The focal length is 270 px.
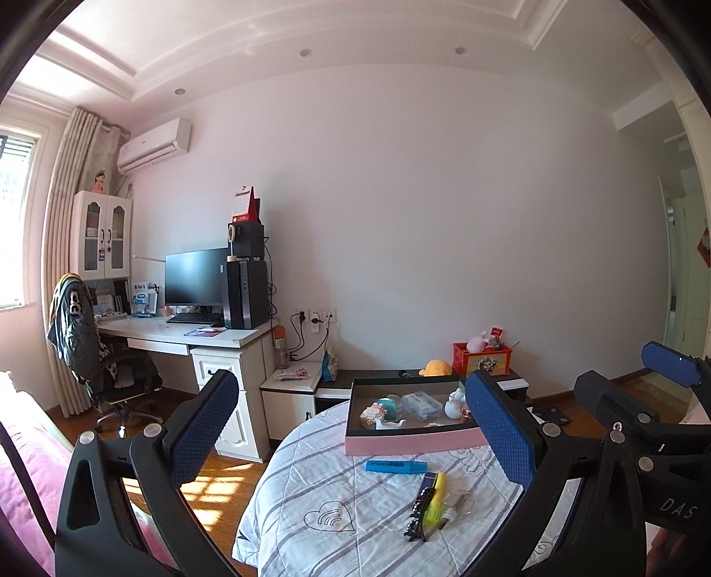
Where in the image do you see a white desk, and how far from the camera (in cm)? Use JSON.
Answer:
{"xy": [185, 341], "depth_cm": 120.5}

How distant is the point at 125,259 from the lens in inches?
70.72

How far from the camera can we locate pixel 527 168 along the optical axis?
1514 millimetres

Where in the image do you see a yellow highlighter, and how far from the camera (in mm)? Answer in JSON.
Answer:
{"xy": [438, 493], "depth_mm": 297}

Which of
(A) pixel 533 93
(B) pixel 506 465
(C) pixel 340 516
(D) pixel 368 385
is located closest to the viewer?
(B) pixel 506 465

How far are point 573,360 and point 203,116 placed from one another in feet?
11.78

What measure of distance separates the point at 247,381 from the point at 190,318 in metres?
0.69

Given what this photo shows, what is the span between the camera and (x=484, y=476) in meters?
0.34

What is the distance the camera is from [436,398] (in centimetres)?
63.6

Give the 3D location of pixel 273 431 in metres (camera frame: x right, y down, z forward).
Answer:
(-0.436, 0.799, 1.387)

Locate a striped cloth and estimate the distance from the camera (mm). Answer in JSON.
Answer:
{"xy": [338, 497], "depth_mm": 323}

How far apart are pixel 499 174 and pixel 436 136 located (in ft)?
1.64

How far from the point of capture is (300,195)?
5.455ft

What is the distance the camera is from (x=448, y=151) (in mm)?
1564

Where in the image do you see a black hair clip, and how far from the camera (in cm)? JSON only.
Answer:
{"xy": [418, 515], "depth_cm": 26.5}

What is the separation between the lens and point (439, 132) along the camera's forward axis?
155.8 cm

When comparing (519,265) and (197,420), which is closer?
(197,420)

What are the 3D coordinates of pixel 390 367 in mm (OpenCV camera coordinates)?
(257, 477, 1683)

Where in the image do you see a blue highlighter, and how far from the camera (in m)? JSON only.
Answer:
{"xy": [396, 466], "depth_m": 0.382}

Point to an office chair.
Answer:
(102, 369)

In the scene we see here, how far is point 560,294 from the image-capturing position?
1547mm

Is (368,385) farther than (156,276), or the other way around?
(156,276)

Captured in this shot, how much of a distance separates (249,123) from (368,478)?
7.134ft
